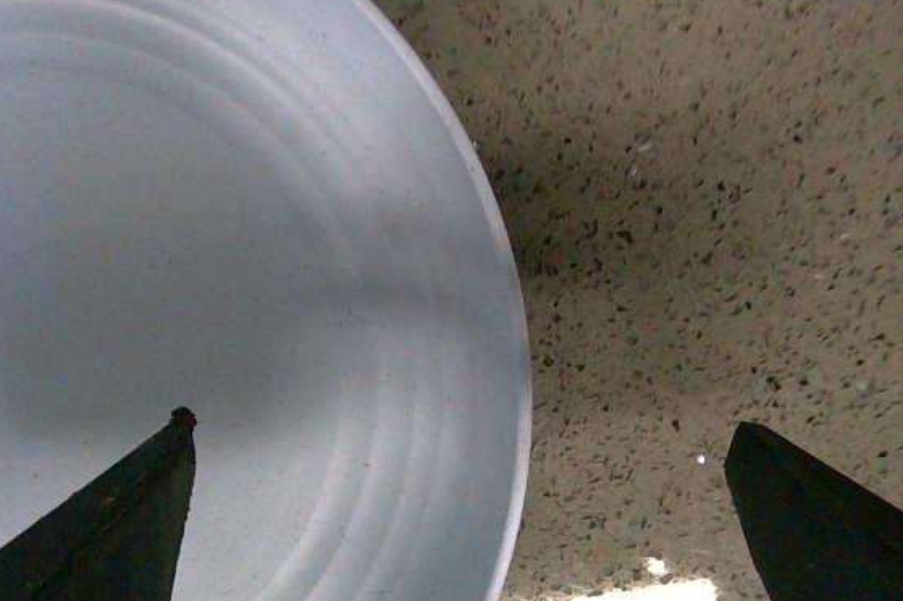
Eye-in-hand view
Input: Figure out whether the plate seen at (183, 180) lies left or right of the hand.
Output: Left
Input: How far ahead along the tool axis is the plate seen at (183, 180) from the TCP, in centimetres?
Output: ~5.7 cm
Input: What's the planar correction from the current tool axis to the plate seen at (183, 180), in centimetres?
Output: 5.6 cm left and 2.2 cm up
